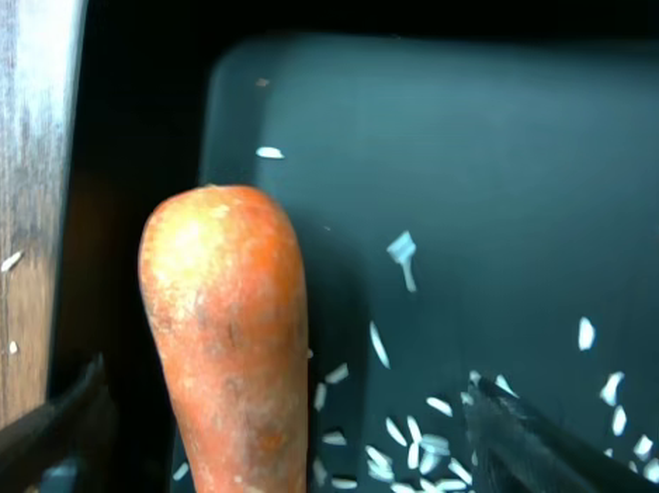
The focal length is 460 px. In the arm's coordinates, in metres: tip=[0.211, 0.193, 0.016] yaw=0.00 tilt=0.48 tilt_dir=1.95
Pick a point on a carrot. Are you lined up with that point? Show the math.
Carrot: at (221, 267)
Spot straight below the gripper: (283, 402)
Error right in the picture ≈ -0.009 m
Error up in the picture ≈ 0.029 m
Picture right, in the arm's axes = (cos(yaw), sin(yaw)) = (cos(0.00), sin(0.00)) = (1.000, 0.000)
Picture up, in the arm's axes = (-sin(yaw), cos(yaw)) = (0.000, 1.000)
Move = error right * picture right + error up * picture up = -0.009 * (1.000, 0.000) + 0.029 * (0.000, 1.000) = (-0.009, 0.029) m
New position = tip + move = (0.211, 0.193) + (-0.009, 0.029) = (0.202, 0.222) m
Distance to move = sqrt((-0.009)^2 + 0.029^2) = 0.030 m
Lined up (within 0.02 m)? 0.030 >= 0.02, so no
